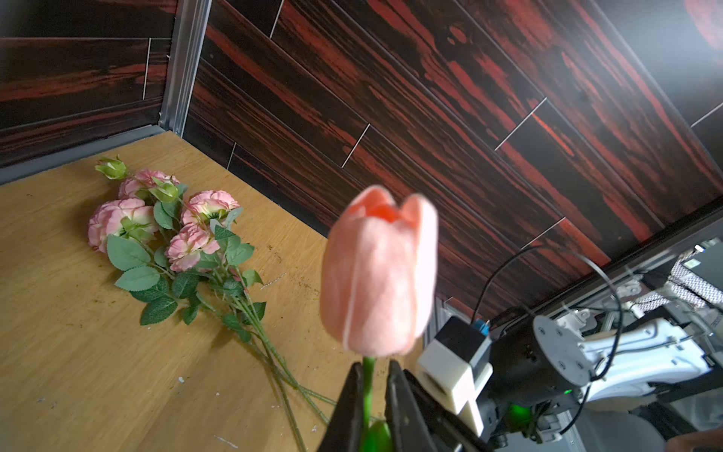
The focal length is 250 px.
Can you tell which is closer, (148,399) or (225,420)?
(148,399)

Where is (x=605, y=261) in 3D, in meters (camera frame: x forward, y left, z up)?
(0.601, -0.557, -0.073)

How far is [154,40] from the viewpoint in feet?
1.404

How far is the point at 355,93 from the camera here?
492mm

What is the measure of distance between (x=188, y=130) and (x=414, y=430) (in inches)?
28.30

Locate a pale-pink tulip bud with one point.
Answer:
(378, 270)

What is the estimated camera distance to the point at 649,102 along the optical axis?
16.73 inches

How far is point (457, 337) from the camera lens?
0.181 metres

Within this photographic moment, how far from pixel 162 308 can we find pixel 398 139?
0.469m

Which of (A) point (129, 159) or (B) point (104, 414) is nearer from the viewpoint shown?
(B) point (104, 414)

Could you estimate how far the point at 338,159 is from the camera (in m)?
0.564

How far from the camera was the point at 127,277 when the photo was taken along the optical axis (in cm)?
31.9

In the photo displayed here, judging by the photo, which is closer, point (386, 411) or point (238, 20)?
point (386, 411)

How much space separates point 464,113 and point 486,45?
102 millimetres

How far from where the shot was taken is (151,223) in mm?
357

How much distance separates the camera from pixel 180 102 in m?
0.529

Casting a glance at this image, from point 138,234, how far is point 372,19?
0.474 meters

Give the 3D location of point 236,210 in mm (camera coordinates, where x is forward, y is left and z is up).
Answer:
(397, 211, 26)
